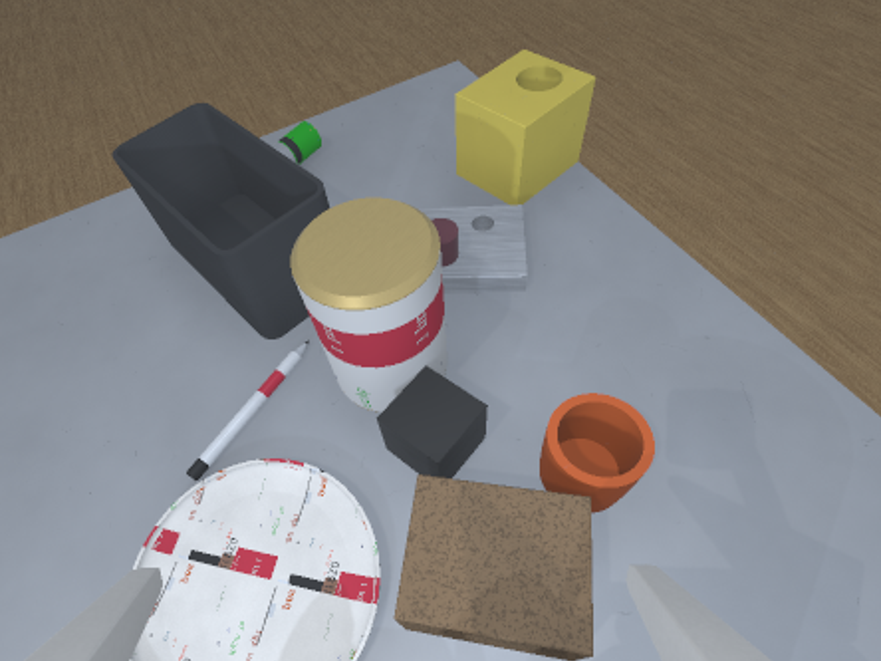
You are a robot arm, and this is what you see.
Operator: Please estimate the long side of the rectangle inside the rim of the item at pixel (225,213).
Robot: Around 15.2 centimetres.
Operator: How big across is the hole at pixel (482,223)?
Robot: Around 1.7 centimetres.
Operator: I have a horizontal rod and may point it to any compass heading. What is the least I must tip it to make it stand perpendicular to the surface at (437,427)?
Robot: Around 90°.
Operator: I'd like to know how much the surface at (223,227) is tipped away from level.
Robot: Around 0°.
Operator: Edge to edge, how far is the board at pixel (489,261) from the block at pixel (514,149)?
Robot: Around 1.4 centimetres.
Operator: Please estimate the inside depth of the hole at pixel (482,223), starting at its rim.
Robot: Around 1.3 centimetres.
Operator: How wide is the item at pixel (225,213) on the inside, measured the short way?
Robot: Around 7.3 centimetres.
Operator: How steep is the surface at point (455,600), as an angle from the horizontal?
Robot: Around 0°.
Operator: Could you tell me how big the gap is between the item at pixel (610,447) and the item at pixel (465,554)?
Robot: Around 0.6 centimetres.
